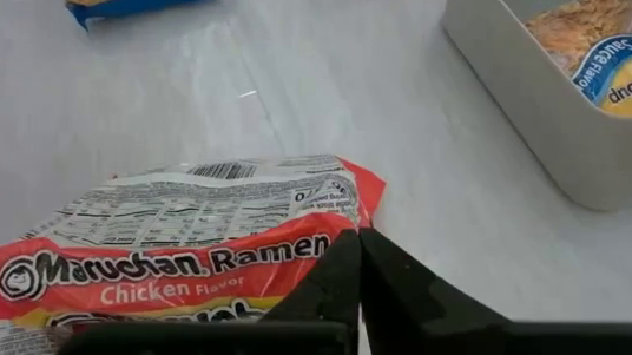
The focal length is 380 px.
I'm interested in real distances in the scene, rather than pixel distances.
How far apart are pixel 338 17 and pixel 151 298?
240mm

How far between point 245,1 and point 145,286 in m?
0.243

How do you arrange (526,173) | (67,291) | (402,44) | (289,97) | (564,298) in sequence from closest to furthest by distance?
(67,291) < (564,298) < (526,173) < (289,97) < (402,44)

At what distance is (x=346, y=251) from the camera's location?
3.44 inches

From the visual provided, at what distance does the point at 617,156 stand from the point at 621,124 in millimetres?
17

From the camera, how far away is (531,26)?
234mm

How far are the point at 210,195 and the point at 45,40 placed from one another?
0.224 metres

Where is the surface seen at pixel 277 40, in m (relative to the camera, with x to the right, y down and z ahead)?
(-0.028, -0.098, 0.274)

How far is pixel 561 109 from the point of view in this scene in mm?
193

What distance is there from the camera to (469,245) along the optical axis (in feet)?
0.668

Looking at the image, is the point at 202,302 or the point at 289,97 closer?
the point at 202,302

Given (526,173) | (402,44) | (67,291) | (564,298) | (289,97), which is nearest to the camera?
(67,291)

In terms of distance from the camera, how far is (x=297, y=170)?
154mm

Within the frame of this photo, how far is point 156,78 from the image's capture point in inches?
10.14

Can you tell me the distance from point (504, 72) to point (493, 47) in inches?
0.63

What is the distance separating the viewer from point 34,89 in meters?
0.253

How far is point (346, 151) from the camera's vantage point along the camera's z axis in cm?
23.1

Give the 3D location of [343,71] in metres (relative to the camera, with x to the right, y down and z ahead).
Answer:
(0.019, -0.072, 0.261)

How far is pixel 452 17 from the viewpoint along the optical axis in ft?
0.854

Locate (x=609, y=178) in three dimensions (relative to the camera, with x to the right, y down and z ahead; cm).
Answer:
(14.3, 0.1, 18.4)

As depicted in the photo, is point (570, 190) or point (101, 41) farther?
point (101, 41)

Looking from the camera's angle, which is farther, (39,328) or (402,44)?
(402,44)

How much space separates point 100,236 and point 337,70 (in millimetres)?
184
